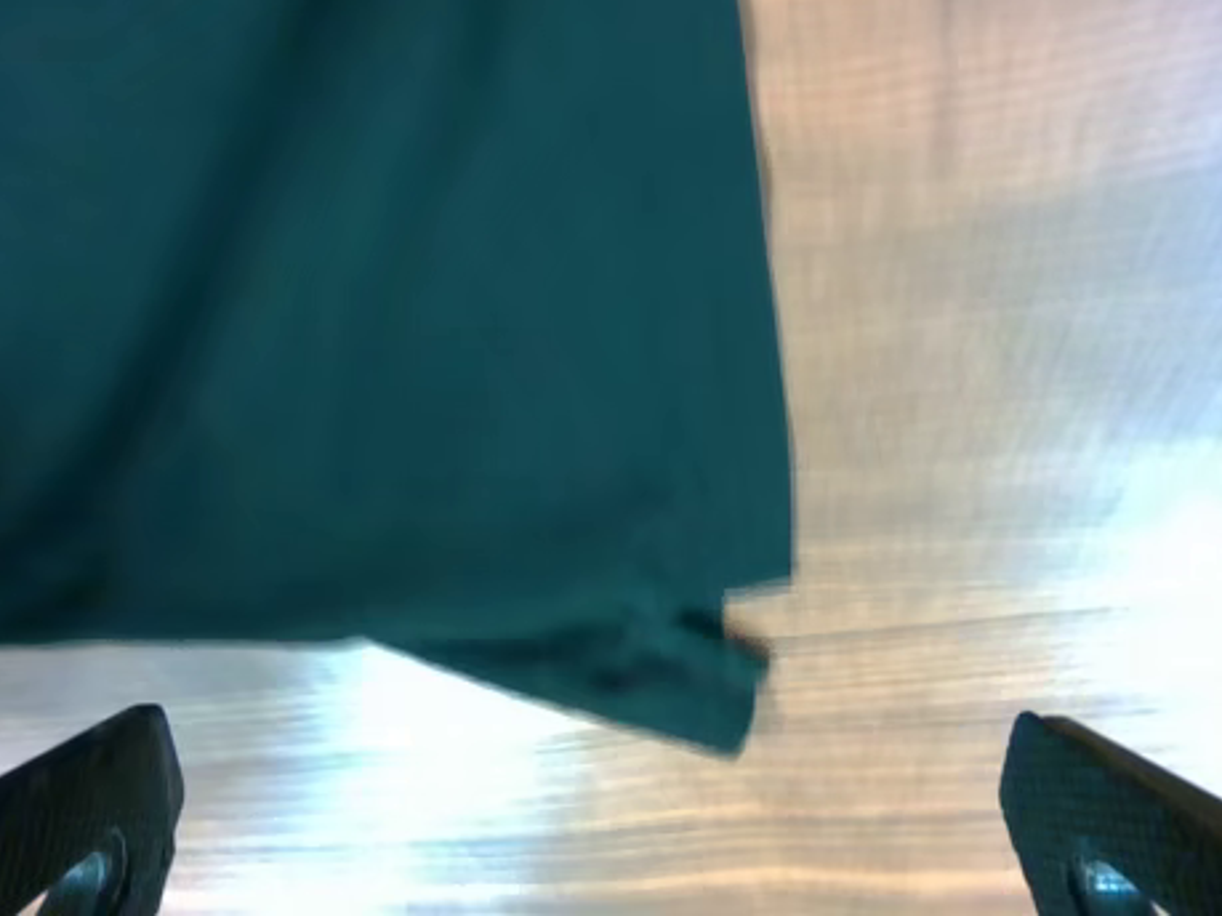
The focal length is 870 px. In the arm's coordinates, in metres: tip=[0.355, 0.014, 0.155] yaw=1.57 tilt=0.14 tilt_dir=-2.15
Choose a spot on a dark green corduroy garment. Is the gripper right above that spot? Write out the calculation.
Dark green corduroy garment: pixel (272, 331)
Going straight down, the gripper lands at: (682, 361)
Error right in the picture ≈ -0.125 m
Error up in the picture ≈ 0.004 m
Picture right, in the arm's axes = (cos(yaw), sin(yaw)) = (cos(1.57), sin(1.57)) = (0.001, 1.000)
Picture up, in the arm's axes = (-sin(yaw), cos(yaw)) = (-1.000, 0.001)
Move = error right · picture right + error up · picture up = -0.125 · (0.001, 1.000) + 0.004 · (-1.000, 0.001) = (-0.004, -0.125) m
New position = tip + move = (0.355, 0.014) + (-0.004, -0.125) = (0.351, -0.111) m
Length of the move = √((-0.004)² + (-0.125)²) = 0.125 m
Lined up (within 0.02 m)? 0.125 ≥ 0.02, so no
